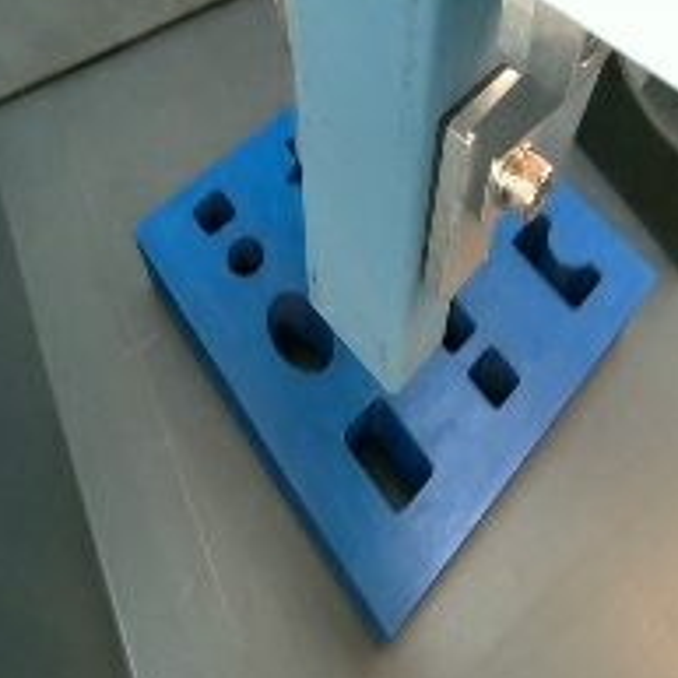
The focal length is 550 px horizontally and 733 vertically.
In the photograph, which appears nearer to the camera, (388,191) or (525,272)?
(388,191)

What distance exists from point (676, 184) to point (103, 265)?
39.8 centimetres

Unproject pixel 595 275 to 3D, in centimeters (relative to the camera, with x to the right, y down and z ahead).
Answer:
(15.7, -2.9, 33.2)

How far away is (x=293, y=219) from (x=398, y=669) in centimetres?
19.9

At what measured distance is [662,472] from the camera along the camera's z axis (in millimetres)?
334

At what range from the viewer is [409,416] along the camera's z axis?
0.291 meters

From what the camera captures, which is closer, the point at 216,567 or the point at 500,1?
the point at 500,1

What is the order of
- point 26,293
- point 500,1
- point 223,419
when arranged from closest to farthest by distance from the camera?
point 500,1 < point 223,419 < point 26,293

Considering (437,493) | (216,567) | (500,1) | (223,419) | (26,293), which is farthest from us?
(26,293)

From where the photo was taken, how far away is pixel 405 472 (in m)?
0.320

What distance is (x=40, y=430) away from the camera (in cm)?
31.6

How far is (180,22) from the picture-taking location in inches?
18.75

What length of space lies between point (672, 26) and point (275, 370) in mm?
252

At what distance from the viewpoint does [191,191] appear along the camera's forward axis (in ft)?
1.124

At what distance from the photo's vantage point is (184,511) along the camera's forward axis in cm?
32.0

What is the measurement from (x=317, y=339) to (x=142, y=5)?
0.934 ft

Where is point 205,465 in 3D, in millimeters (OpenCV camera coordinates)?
(-79, 56, 331)

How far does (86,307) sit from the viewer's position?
36.9 centimetres

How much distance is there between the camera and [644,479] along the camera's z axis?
1.091ft

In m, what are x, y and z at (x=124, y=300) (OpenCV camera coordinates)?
(-0.144, -0.020, 0.372)

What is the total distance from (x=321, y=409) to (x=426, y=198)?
0.178 metres

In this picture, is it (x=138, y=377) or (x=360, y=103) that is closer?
(x=360, y=103)

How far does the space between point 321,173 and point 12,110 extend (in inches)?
15.69
